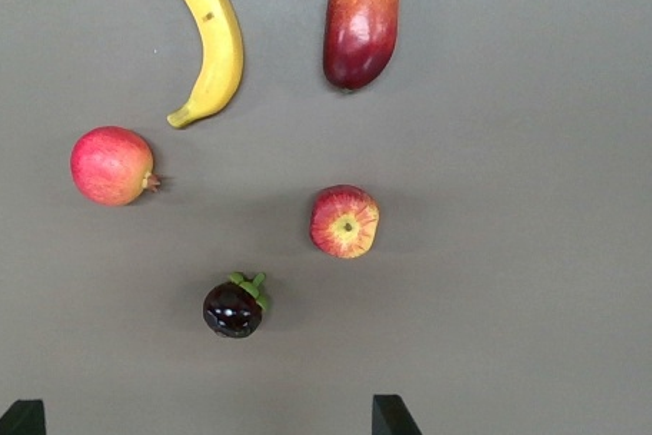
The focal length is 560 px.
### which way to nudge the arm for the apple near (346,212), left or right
To reach the apple near (346,212), the hand has to go right.

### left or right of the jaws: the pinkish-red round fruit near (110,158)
To line up with the pinkish-red round fruit near (110,158), the gripper must shift left.

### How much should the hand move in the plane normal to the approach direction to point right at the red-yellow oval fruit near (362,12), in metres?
Aligning the claw with the red-yellow oval fruit near (362,12) in the gripper frame takes 0.107 m to the right and 0.195 m up.

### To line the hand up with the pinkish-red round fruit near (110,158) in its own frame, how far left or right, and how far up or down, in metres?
To line the gripper up with the pinkish-red round fruit near (110,158) in its own frame, it should move 0.117 m to the left and 0.071 m up.

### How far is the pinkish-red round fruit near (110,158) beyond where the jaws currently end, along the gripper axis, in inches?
The remaining forward travel before the fingers are even with the pinkish-red round fruit near (110,158) is 14.0 in.

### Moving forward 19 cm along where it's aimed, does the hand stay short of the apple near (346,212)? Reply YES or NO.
YES

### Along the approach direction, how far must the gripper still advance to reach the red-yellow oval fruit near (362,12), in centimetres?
The approach-axis offset between the TCP and the red-yellow oval fruit near (362,12) is 32.4 cm.

